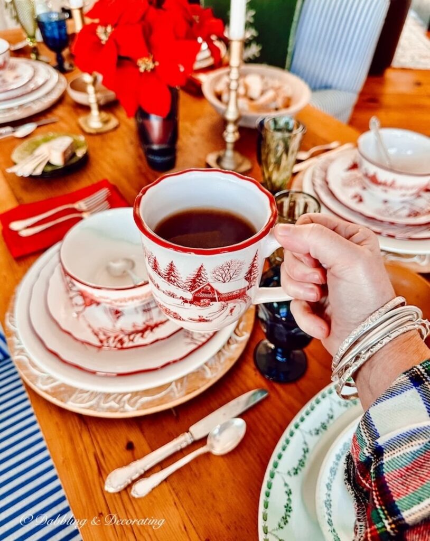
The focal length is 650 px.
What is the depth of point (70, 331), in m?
0.726
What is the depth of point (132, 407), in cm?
67.9
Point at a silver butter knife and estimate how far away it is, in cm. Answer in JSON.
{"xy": [182, 441], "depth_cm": 66.5}
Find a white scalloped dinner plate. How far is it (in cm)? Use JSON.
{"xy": [89, 378], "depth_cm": 68.8}
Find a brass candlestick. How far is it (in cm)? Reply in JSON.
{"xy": [232, 119], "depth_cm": 102.3}
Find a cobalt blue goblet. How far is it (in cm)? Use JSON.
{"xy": [279, 338], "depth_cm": 72.1}
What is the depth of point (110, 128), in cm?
116.1
